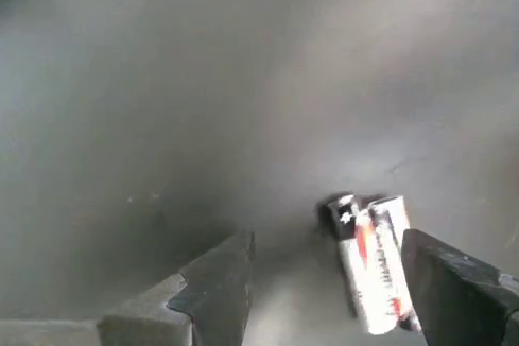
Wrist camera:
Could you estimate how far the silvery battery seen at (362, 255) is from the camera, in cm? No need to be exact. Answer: Its depth is about 14 centimeters.
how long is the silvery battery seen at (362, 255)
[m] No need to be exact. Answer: Around 0.06 meters, longest side.
